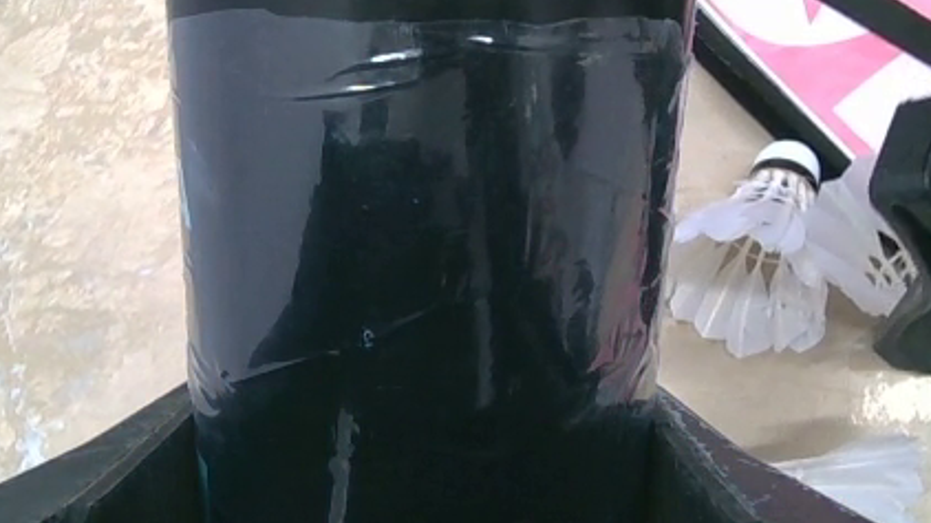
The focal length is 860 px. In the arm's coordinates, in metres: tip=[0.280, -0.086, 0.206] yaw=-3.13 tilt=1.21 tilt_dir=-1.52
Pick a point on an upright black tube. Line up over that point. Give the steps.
Upright black tube: at (422, 159)
Going straight down, the gripper lands at: (430, 396)
Offset right in the image ≈ 0.009 m
Offset up in the image ≈ 0.010 m
Image right, in the arm's axes = (cos(yaw), sin(yaw)) = (cos(-3.13), sin(-3.13)) = (-1.000, -0.012)
Image up, in the arm's axes = (-sin(yaw), cos(yaw)) = (0.012, -1.000)
Move = offset right × image right + offset up × image up = 0.009 × (-1.000, -0.012) + 0.010 × (0.012, -1.000) = (-0.009, -0.010) m
Goal = tip + move = (0.280, -0.086) + (-0.009, -0.010) = (0.271, -0.096) m
Length of the move = √((-0.009)² + (-0.010)²) = 0.013 m
Already lined up (within 0.02 m)? 0.013 < 0.02, so yes
